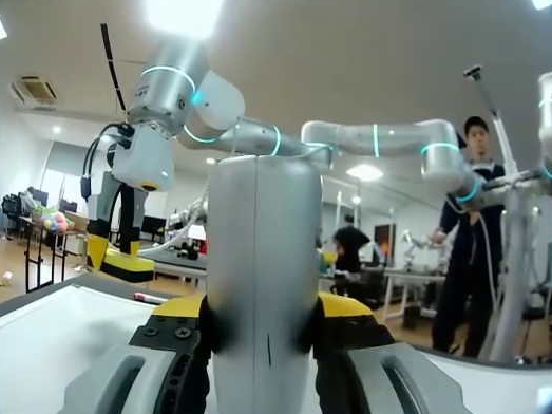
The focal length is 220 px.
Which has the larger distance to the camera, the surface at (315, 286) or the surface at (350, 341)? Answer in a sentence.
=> Between the surface at (315, 286) and the surface at (350, 341), the more distant from the lens is the surface at (315, 286).
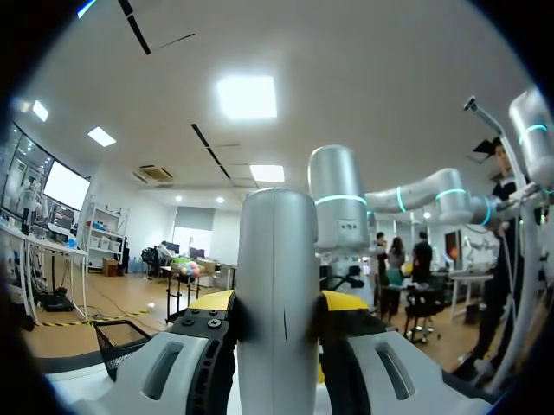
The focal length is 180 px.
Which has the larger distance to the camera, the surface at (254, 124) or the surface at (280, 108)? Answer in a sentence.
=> Between the surface at (254, 124) and the surface at (280, 108), the more distant from the lens is the surface at (254, 124).
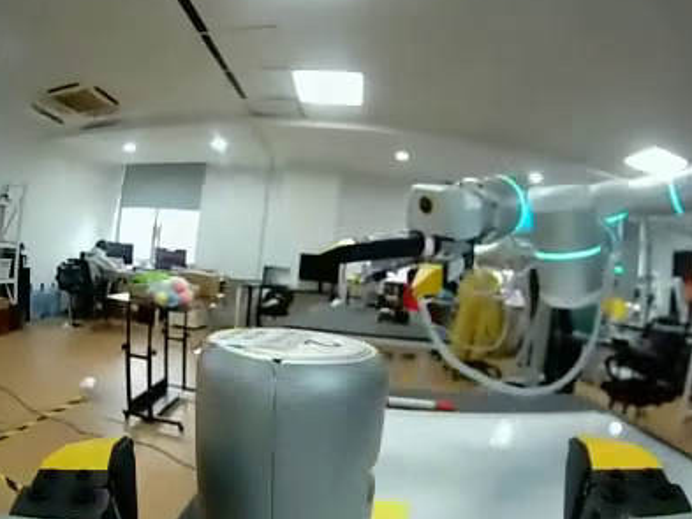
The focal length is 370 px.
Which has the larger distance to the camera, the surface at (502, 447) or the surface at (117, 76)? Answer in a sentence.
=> Between the surface at (502, 447) and the surface at (117, 76), the more distant from the lens is the surface at (117, 76).
